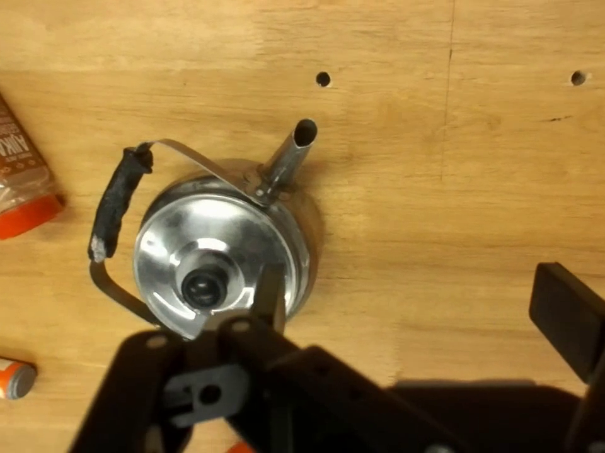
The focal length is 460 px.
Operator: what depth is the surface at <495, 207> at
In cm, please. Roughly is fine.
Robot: 30 centimetres
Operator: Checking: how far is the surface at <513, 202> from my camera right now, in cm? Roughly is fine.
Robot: 30 centimetres
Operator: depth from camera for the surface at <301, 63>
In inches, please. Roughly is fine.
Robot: 11 inches
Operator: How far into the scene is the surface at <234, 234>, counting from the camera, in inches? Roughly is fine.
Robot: 9 inches
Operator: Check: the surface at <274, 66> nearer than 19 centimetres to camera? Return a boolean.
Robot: false
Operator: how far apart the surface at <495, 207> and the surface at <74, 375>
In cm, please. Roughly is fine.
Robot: 36 centimetres
